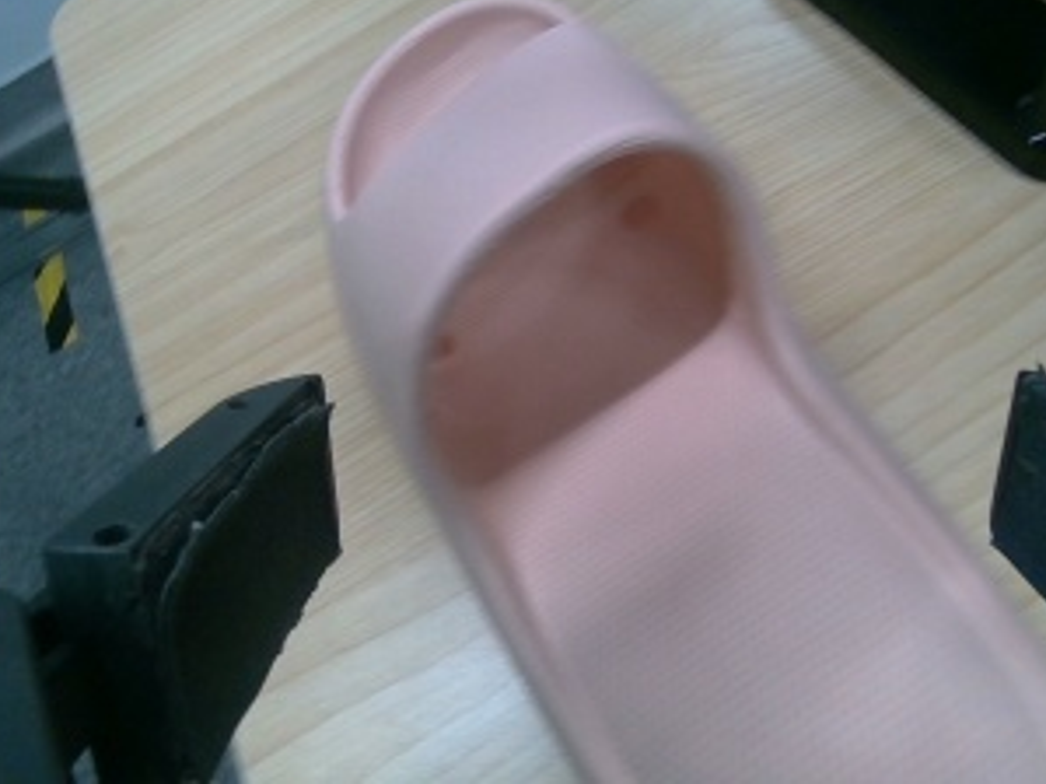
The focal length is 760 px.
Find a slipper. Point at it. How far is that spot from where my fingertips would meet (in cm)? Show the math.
Where the fingertips would meet: pixel (645, 414), depth: about 11.4 cm
Slipper: pixel (757, 624), depth: about 17.1 cm
Ahead = object depth - fingertip depth = 17.1 - 11.4 = 5.7 cm
Right of the fingertips: about 3.0 cm
Down from the fingertips: about 5.1 cm
Total distance = sqrt(ahead^2 + right^2 + down^2) = sqrt(5.7^2 + 3.0^2 + 5.1^2) = 8.2 cm
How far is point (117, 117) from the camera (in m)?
0.300
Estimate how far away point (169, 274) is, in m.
0.258
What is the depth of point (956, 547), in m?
0.168
